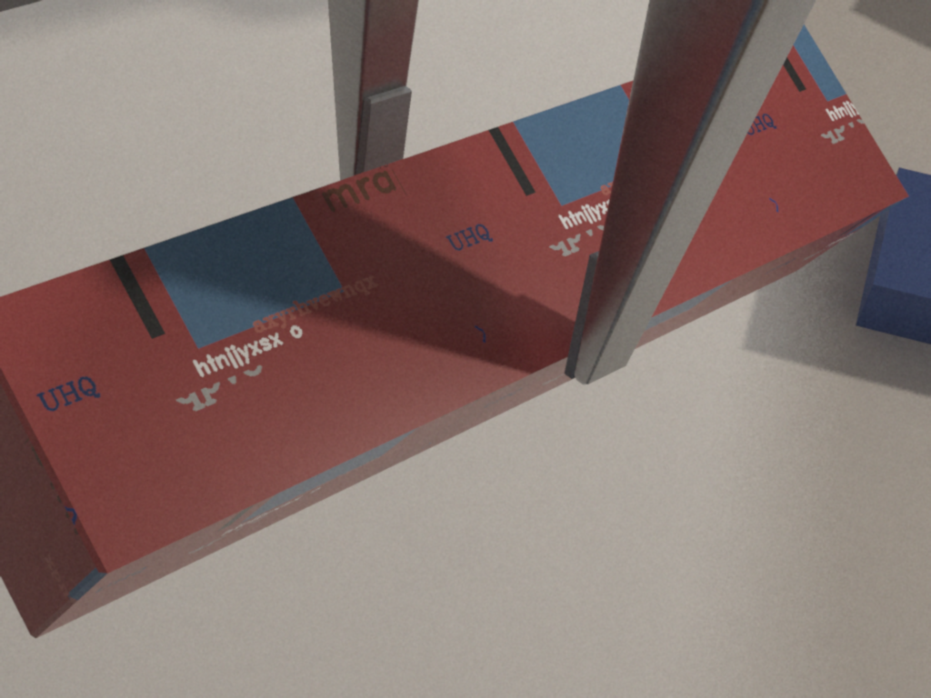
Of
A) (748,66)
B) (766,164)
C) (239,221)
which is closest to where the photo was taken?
(748,66)

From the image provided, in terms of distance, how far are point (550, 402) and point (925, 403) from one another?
0.127 meters

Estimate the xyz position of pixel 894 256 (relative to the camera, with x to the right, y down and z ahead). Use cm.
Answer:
(14.3, -3.1, 56.1)

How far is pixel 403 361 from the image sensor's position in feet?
0.916

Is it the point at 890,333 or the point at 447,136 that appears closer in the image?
the point at 890,333

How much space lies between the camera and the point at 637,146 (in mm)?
264

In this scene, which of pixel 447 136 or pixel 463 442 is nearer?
pixel 463 442

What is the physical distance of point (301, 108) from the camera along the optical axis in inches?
24.70

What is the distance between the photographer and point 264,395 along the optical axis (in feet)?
0.866

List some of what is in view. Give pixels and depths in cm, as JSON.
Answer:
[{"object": "box", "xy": [362, 329], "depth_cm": 27.8}]

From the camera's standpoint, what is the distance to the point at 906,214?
0.568m

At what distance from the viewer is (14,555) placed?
0.263 meters

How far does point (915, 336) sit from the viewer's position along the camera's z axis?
579mm

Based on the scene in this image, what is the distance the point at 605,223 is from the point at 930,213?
0.322m

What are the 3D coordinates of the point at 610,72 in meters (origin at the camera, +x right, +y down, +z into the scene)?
(0.055, -0.104, 0.632)

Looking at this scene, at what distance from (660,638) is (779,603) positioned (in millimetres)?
40

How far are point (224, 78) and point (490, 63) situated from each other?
101 millimetres

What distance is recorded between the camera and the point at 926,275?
0.557 metres
